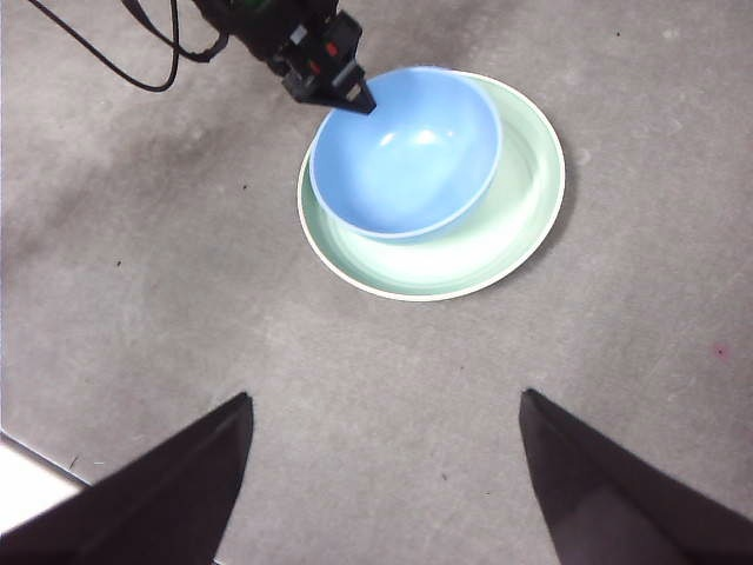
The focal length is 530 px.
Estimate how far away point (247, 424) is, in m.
0.118
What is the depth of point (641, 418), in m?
0.333
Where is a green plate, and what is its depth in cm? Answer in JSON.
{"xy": [459, 259], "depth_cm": 39.2}
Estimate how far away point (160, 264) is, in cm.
43.9
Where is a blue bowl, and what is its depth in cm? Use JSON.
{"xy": [398, 171], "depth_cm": 42.8}
